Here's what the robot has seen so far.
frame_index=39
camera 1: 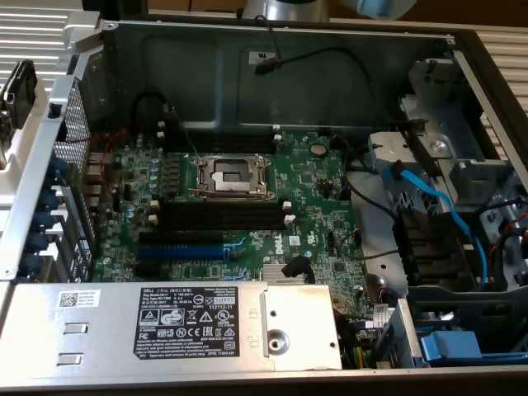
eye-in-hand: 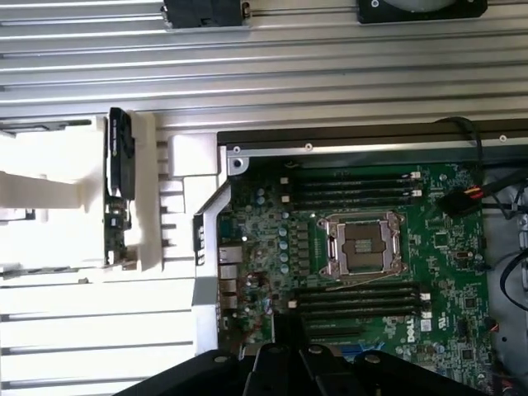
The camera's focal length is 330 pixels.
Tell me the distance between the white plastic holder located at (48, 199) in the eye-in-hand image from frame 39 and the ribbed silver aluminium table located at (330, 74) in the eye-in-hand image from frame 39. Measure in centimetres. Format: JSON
{"result_cm": 34.9}
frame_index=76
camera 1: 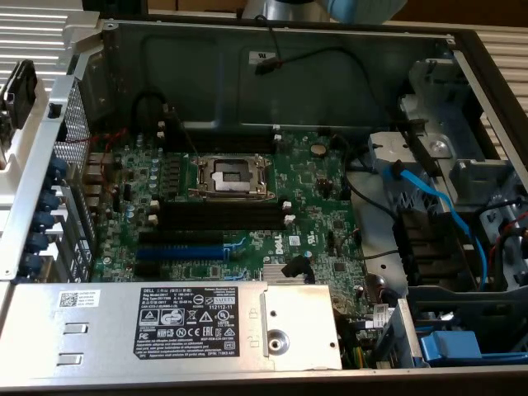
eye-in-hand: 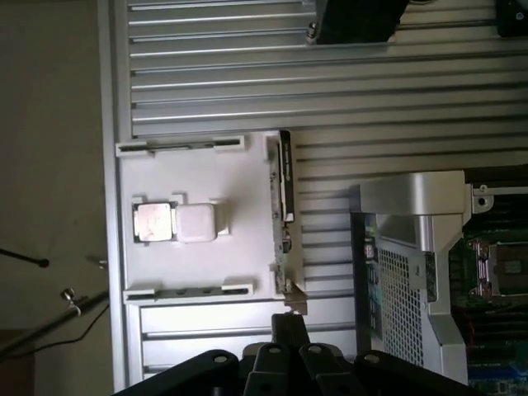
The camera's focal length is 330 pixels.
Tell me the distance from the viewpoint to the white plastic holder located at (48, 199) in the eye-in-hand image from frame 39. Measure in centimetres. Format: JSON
{"result_cm": 32.6}
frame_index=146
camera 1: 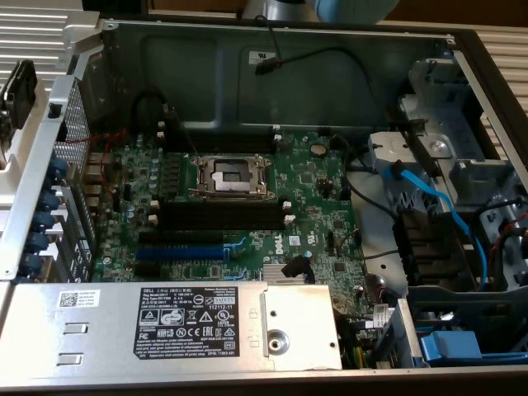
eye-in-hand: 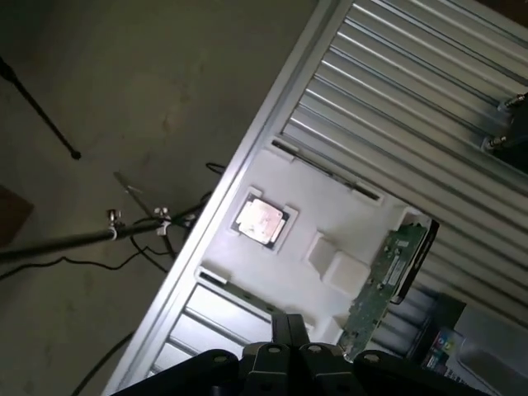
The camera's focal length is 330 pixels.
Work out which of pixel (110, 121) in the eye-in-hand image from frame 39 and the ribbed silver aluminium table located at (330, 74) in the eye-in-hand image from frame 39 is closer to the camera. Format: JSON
{"result": "pixel (110, 121) in the eye-in-hand image from frame 39"}
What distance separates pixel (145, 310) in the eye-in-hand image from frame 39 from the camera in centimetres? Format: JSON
{"result_cm": 38.6}
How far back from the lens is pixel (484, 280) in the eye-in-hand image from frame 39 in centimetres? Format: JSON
{"result_cm": 37.4}
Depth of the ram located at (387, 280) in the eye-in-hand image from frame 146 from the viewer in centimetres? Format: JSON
{"result_cm": 32.1}
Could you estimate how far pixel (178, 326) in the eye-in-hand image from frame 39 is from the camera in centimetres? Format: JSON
{"result_cm": 38.3}
